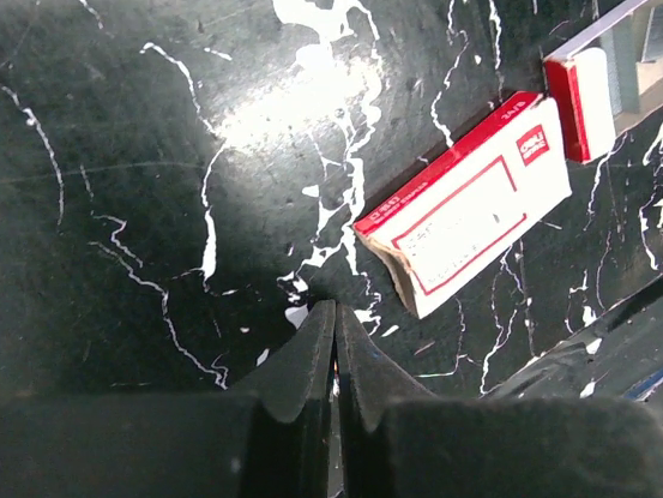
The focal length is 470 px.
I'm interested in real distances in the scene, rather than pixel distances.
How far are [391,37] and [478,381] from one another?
14.3 cm

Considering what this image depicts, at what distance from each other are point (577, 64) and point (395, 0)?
61 mm

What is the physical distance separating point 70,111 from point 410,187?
0.089 meters

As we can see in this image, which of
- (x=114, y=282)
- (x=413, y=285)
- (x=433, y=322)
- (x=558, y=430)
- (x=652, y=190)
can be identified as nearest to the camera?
(x=558, y=430)

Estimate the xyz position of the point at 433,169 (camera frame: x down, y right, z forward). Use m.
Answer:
(-0.024, 0.031, 0.141)

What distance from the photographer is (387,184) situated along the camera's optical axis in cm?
14.1

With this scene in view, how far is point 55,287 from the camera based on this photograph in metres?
0.115

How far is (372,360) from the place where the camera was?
9.6 centimetres

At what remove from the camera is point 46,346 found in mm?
119

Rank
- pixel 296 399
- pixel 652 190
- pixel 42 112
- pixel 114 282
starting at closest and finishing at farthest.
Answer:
pixel 296 399
pixel 42 112
pixel 114 282
pixel 652 190

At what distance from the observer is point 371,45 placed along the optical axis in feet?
0.400

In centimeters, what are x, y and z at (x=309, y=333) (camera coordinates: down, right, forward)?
(2.0, -0.5, 11.3)

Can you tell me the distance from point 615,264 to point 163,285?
7.42 inches

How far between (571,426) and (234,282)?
0.111 metres

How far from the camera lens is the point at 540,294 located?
192mm

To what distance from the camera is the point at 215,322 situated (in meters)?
0.136

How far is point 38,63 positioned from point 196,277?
0.198ft

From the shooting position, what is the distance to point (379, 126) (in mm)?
132

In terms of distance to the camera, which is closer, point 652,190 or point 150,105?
point 150,105

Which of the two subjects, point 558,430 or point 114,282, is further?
point 114,282

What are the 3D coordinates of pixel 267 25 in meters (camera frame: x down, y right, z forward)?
(-0.052, -0.015, 0.110)

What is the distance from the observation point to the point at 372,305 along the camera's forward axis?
158 millimetres
